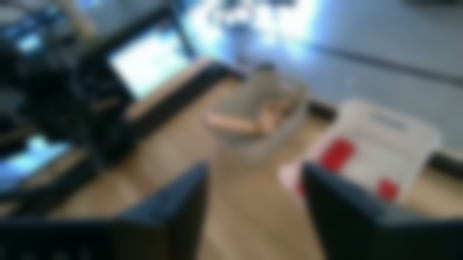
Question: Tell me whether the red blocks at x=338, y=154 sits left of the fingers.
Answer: No.

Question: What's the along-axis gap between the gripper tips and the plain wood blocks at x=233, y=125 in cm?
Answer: 36.6 centimeters.

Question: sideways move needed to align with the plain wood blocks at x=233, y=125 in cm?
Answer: Left 1.8 centimeters.

